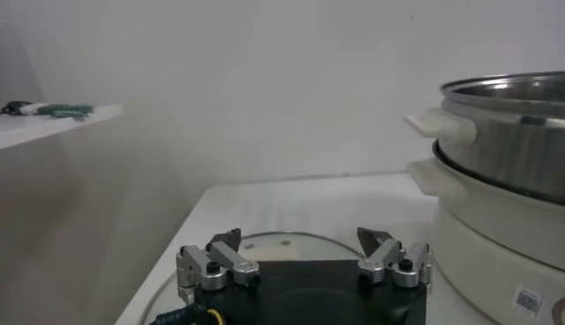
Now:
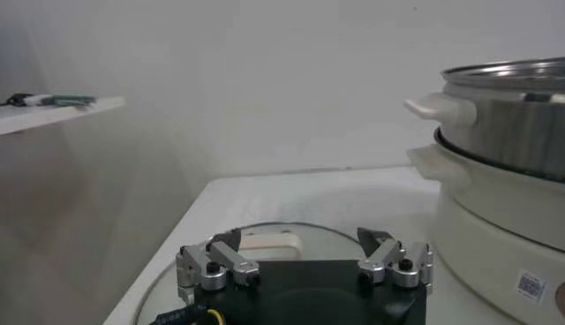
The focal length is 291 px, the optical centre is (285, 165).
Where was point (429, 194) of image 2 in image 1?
[426, 202]
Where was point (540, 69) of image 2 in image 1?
[537, 82]
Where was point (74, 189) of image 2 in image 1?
[71, 196]
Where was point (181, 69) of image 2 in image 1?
[179, 76]
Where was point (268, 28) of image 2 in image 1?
[267, 36]
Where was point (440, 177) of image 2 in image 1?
[438, 192]
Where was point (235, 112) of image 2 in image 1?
[233, 119]
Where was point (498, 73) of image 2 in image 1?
[496, 87]
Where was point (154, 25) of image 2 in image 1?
[152, 32]
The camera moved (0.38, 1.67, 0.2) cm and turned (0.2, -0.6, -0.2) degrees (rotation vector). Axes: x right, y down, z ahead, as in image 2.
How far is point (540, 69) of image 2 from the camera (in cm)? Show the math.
Match in image 1: (537, 82)
Lens distortion: small
With the camera's turn undone = (537, 82) rotated by (-0.2, 0.6, 0.2) degrees = (542, 83)
Disparity in y = 83 - 69 = 14 px
Pixels from centre = 83 - 165 = -82 px
Depth = (focal length × move down - pixels from centre × move ahead) / disparity = (291 × 1.67 - (-82) × 0.2) / 14 = (485.97 - (-16.4)) / 14 = 502.37 / 14 = 35.9 cm
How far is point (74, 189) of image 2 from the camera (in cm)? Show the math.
Match in image 1: (71, 196)
Lens distortion: small
With the camera's turn undone = (71, 196) rotated by (-0.2, 0.6, 0.2) degrees = (75, 196)
Disparity in y = 196 - 189 = 7 px, too small to triangulate
Estimated depth ≈ 71.1 cm
